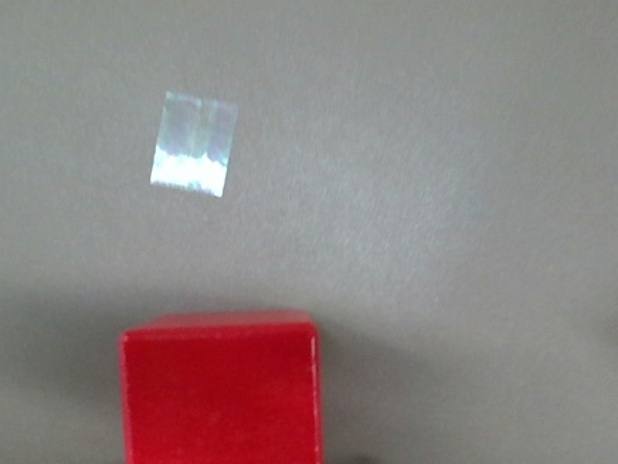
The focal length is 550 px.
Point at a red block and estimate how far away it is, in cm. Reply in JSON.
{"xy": [221, 386], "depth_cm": 13.0}
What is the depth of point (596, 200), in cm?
18.7
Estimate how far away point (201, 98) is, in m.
0.177
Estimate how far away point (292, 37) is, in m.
0.178
